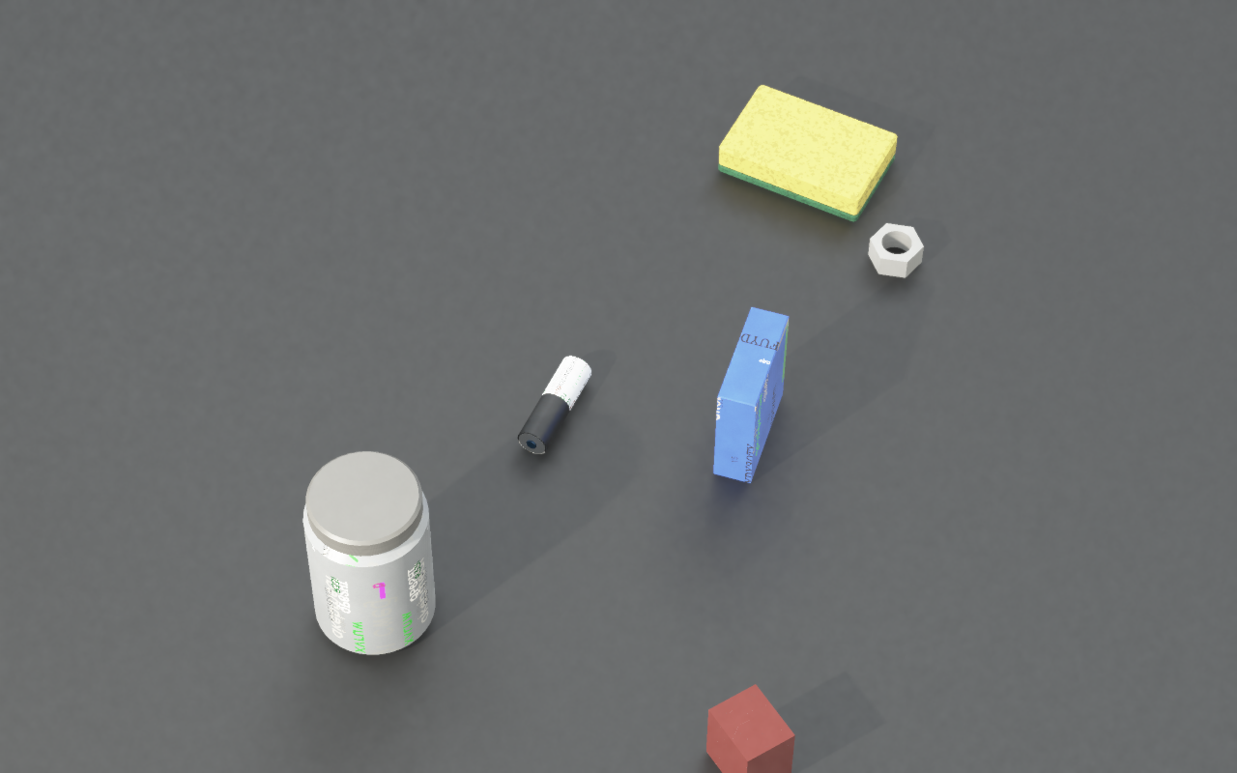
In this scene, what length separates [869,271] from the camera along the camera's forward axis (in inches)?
80.19

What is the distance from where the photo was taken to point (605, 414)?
196.1cm

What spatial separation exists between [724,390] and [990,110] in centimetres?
38.6

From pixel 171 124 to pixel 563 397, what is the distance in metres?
0.384

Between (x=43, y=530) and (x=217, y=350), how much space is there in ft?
0.584

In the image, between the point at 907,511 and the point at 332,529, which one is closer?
the point at 332,529

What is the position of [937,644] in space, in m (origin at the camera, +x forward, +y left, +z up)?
(1.852, -0.199, -0.161)

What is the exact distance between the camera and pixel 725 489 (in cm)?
192.4

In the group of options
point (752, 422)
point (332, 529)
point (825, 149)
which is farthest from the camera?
point (825, 149)

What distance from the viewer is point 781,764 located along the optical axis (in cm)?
177.4

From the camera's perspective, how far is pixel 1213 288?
2.030 metres

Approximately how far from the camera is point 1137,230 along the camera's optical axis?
206.1 cm

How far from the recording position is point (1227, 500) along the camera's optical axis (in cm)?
192.1

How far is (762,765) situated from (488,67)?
628 mm

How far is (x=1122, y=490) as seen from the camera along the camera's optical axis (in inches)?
75.80

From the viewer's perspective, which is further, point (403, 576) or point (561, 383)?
point (561, 383)

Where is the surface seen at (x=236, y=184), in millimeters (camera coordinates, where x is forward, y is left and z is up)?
(2082, 268, 142)
